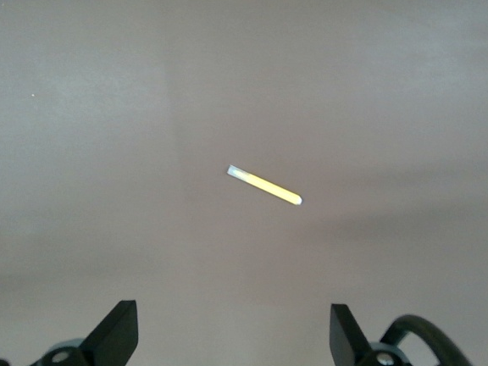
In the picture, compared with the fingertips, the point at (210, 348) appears lower.
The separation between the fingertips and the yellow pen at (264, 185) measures 0.393 meters.
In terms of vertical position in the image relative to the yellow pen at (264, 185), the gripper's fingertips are further down.
